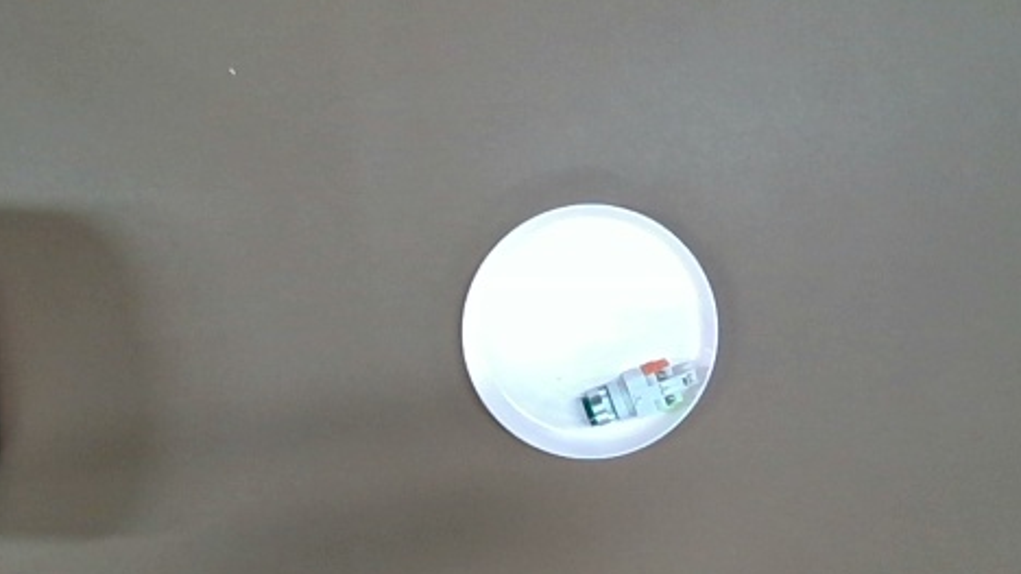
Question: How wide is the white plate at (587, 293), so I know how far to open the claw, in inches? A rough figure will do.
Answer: about 7 inches

